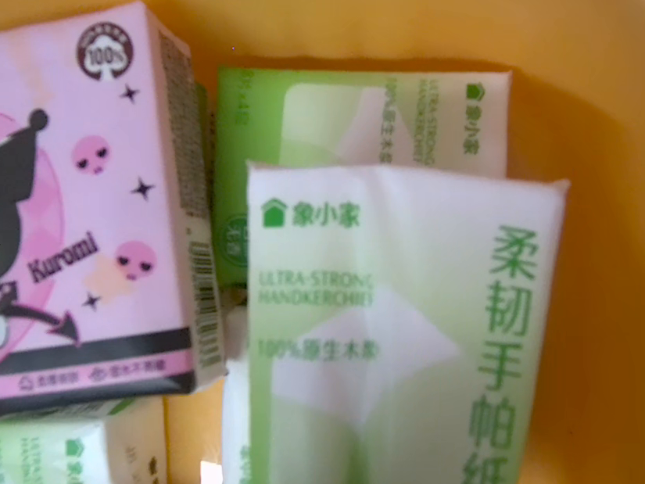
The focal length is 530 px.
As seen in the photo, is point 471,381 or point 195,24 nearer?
point 471,381

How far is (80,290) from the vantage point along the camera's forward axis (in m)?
0.11

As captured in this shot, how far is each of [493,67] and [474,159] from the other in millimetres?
24

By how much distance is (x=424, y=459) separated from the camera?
0.264 ft

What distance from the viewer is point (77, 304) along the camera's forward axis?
114mm

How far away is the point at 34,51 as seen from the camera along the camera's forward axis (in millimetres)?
118

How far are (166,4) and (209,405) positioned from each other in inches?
4.05

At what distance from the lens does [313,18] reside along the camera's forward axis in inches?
4.86

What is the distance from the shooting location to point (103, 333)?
11.3 cm

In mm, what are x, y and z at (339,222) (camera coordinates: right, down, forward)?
(3, -3, 84)

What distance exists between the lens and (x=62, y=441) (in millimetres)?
136

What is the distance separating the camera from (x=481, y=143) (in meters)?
0.12

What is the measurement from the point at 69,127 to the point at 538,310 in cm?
9.9

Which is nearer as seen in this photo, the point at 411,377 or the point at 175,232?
the point at 411,377

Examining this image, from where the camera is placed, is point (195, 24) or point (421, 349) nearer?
point (421, 349)

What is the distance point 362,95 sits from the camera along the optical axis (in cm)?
12.7

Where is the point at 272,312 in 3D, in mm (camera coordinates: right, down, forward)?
(-8, 11, 86)

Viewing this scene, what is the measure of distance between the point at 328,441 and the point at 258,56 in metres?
0.09

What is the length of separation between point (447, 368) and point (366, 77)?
7.3 cm

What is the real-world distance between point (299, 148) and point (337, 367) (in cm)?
6.0

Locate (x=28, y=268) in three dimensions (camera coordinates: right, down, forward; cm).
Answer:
(-6.1, 0.6, 11.6)
